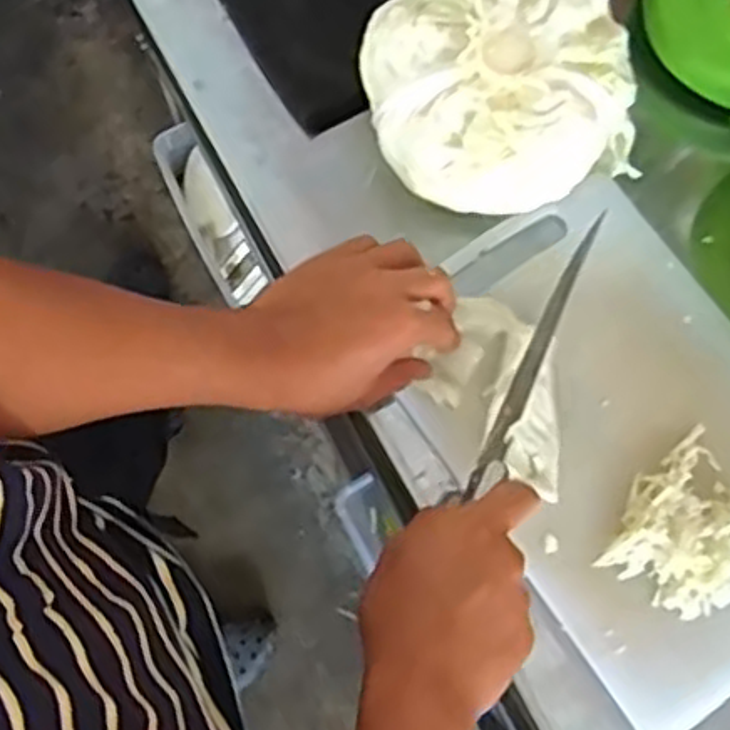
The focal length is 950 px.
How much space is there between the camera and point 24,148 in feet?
4.703

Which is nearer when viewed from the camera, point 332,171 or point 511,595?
point 511,595

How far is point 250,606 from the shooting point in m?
1.337

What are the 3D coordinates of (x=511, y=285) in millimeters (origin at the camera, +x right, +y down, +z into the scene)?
(96, -54, 641)

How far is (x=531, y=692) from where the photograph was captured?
1.976 ft

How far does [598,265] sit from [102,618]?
39.9cm

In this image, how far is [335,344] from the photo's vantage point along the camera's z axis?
1.753ft

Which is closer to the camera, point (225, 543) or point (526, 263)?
point (526, 263)

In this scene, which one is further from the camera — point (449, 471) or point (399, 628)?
point (449, 471)

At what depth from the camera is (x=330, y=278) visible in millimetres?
552

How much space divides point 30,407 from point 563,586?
1.151 feet

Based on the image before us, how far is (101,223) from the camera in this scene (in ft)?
4.689

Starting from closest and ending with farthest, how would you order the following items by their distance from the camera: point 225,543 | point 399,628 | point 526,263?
point 399,628 → point 526,263 → point 225,543

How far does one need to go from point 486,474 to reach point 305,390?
0.117m

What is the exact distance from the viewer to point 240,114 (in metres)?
0.658

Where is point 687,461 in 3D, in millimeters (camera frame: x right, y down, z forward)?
(198, 57, 622)

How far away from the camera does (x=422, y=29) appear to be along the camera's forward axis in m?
0.582

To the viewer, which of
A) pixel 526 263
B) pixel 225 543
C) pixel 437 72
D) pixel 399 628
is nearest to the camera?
pixel 399 628

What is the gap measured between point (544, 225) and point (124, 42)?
102.4 cm

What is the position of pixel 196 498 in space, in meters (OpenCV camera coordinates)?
(-0.246, 0.191, 1.383)

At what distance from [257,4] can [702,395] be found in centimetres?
40.7

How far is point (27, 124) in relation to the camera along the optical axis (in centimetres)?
143.7

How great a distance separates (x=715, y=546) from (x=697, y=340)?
0.128 meters
